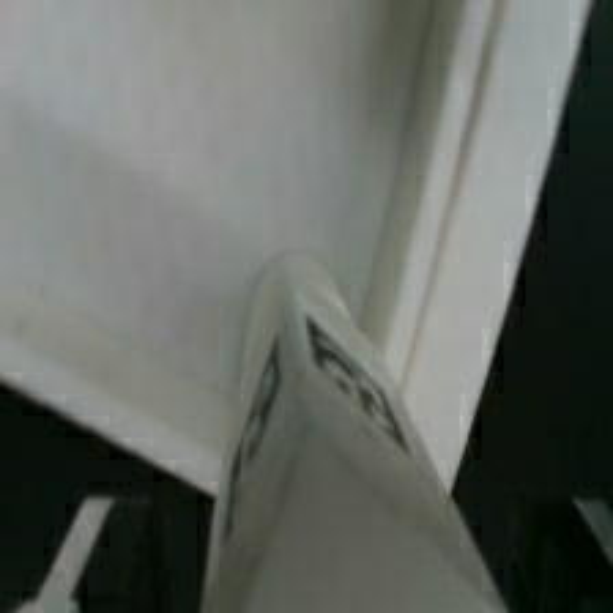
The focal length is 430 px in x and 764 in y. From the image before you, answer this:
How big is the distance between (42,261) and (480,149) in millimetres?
128

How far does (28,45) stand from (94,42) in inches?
0.72

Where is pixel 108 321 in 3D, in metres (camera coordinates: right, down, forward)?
(-0.063, 0.004, 0.135)

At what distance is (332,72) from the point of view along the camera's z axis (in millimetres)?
133

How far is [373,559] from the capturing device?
5.3 centimetres

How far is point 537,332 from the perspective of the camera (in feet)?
0.500

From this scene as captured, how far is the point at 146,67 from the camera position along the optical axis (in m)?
0.127

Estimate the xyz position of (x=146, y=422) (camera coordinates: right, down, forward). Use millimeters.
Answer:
(-43, 18, 114)

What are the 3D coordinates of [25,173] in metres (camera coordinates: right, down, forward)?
(-0.084, -0.021, 0.128)

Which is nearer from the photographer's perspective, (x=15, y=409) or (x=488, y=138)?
(x=488, y=138)

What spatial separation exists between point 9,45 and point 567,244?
17.9cm

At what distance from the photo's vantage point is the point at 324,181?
13.6 centimetres

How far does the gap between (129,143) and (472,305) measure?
0.102m

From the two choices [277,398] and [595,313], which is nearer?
[277,398]

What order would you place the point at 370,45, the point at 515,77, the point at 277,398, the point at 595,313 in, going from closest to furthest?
the point at 277,398 < the point at 515,77 < the point at 370,45 < the point at 595,313

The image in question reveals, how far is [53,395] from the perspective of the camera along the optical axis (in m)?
0.110

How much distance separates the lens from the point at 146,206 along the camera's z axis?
132mm

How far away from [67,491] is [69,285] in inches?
1.58

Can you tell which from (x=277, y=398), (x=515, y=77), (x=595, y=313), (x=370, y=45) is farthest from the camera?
(x=595, y=313)

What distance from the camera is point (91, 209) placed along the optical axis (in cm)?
13.1

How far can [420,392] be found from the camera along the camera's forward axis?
120 millimetres

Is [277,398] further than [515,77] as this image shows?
No
